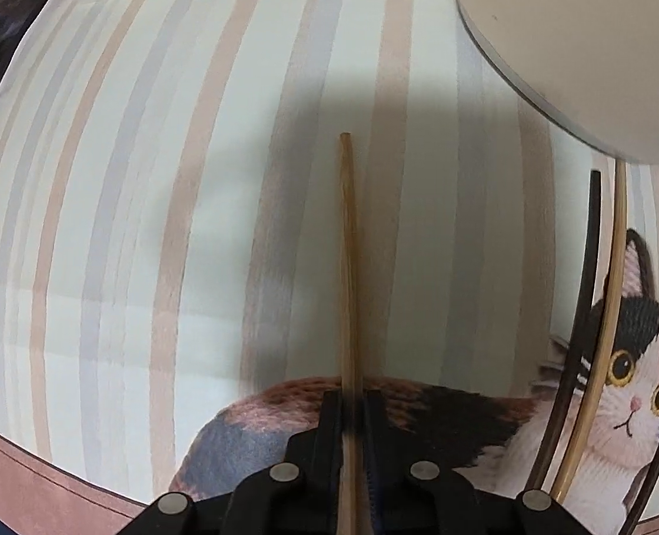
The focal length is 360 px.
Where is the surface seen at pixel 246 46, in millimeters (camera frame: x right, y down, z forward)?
(-39, -102, 141)

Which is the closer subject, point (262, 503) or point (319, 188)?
point (262, 503)

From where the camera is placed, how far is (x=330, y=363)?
125 mm

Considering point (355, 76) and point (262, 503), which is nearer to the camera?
point (262, 503)

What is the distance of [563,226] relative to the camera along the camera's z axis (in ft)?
0.415

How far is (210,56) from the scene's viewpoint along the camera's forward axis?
14.1cm

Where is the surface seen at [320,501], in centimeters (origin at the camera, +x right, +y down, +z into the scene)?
(-0.3, 4.8, 6.4)

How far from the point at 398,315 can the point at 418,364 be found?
0.064ft

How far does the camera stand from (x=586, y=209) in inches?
4.97

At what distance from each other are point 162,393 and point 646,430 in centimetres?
21.0

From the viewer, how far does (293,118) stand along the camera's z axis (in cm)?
13.5

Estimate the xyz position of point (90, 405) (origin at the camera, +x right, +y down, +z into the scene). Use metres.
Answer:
(-0.103, 0.055, 0.122)

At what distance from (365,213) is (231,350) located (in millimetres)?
70

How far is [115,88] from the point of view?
141mm

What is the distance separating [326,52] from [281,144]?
0.165ft

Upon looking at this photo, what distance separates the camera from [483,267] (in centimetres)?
12.7

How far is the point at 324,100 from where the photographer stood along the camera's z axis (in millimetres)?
136

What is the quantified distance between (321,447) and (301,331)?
1.98 inches

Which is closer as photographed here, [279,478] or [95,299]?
[279,478]

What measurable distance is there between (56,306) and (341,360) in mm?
127

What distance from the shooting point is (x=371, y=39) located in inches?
5.48
